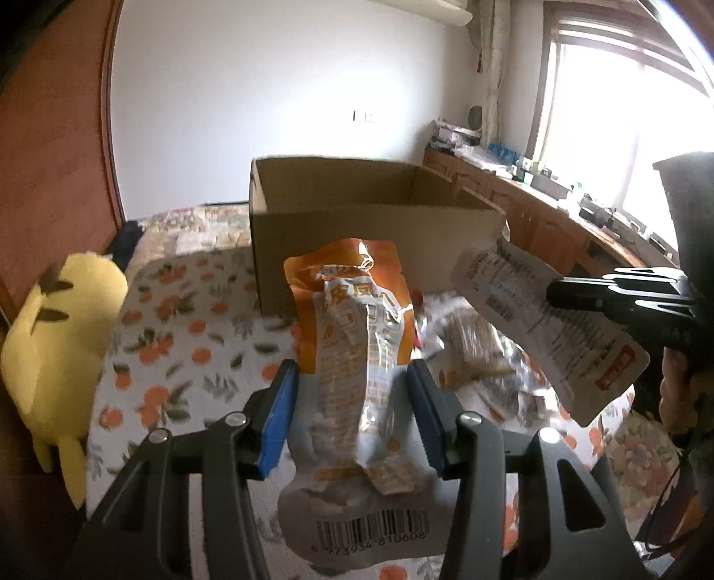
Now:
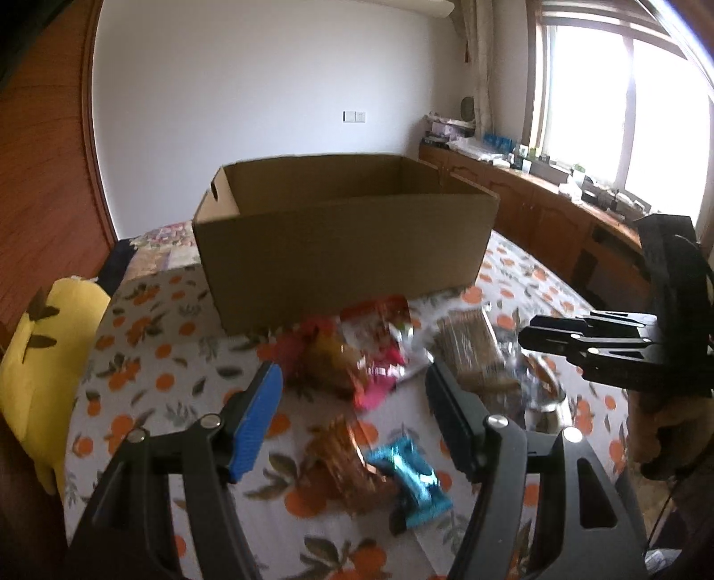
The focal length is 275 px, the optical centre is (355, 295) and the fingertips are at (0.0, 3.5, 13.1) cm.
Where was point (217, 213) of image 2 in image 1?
[258, 204]
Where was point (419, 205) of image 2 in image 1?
[440, 215]
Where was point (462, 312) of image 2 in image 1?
[467, 309]
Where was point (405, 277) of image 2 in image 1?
[420, 275]
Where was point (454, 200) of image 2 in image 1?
[467, 213]
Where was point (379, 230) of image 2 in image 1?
[406, 233]
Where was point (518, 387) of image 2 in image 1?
[513, 373]
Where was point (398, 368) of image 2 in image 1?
[416, 351]
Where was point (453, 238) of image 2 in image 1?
[464, 245]
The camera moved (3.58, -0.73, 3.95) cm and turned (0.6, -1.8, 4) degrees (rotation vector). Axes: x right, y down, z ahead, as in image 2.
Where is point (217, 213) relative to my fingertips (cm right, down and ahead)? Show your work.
Same point in image 1: (258, 204)
Lens distortion: too large to triangulate
Depth by eye ~ 25.5 cm
Right of the camera ~ -14.5 cm
Down from the camera ~ -8.7 cm
From the fingertips = (right, down, depth) - fingertips = (-14.5, -8.7, 25.5) - (0.0, 3.5, 13.1) = (-14.5, -12.2, 12.4) cm
Between the fingers? no
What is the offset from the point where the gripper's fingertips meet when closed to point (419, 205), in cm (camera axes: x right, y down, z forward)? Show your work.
Same point in image 1: (440, 215)
Lens distortion: too large to triangulate
Depth by eye ~ 23.0 cm
Right of the camera ~ 5.7 cm
Down from the camera ~ -8.0 cm
From the fingertips = (right, down, depth) - fingertips = (5.7, -8.0, 23.0) - (0.0, 3.5, 13.1) = (5.7, -11.5, 9.9) cm
Between the fingers? no
